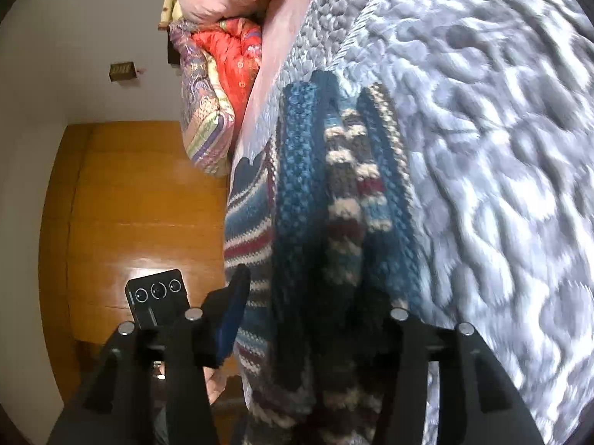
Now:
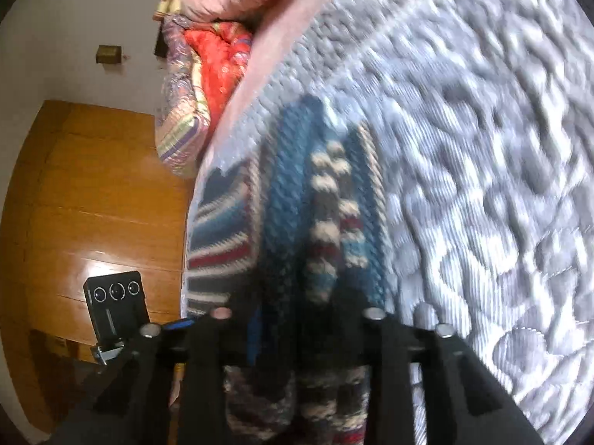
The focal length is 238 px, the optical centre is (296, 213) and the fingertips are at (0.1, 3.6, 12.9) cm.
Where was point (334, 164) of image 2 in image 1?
[347, 132]
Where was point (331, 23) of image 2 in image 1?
[330, 0]
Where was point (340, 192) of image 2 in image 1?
[356, 159]
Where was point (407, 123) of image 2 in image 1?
[418, 78]
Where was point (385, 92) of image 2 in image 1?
[393, 52]
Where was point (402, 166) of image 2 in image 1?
[420, 120]
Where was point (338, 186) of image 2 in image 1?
[353, 154]
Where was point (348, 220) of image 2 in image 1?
[368, 183]
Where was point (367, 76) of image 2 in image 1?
[373, 41]
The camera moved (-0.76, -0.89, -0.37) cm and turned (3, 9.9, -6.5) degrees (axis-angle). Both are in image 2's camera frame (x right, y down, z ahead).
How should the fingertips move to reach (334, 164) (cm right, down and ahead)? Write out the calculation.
In image 1: (347, 132)
Lens distortion: too large to triangulate
Estimated depth ≈ 13.6 cm
Right of the camera = (x - centre x) · depth / focal length = (334 - 296) · 13.6 / 238 = 2.2 cm
Down from the camera = (y - centre y) · depth / focal length = (164 - 213) · 13.6 / 238 = -2.8 cm
Offset = (right, down, depth) - fingertips = (2.2, -2.8, 13.6) - (0.1, 3.6, 12.9) = (2.1, -6.4, 0.7) cm
Between the fingers? no
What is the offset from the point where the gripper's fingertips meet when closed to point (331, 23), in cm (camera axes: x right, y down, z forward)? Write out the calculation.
In image 1: (330, 0)
Lens distortion: too large to triangulate
Estimated depth ≈ 19.8 cm
Right of the camera ≈ 3.8 cm
Down from the camera ≈ -21.0 cm
Offset = (right, down, depth) - fingertips = (3.8, -21.0, 19.8) - (0.1, 3.6, 12.9) = (3.7, -24.6, 6.9) cm
Between the fingers? no
